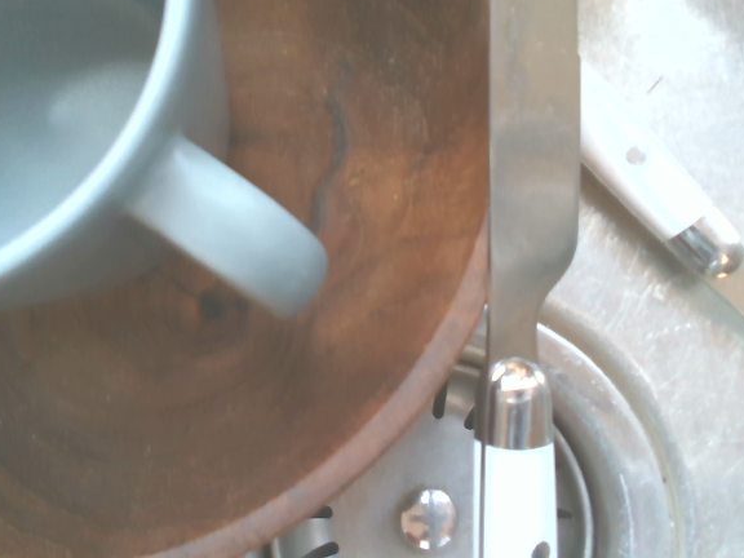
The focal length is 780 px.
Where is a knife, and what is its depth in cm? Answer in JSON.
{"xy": [627, 158], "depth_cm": 18.6}
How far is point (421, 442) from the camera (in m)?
0.19
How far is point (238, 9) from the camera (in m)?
0.19
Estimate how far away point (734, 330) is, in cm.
18.8
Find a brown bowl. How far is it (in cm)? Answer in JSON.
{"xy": [147, 416], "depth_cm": 17.0}
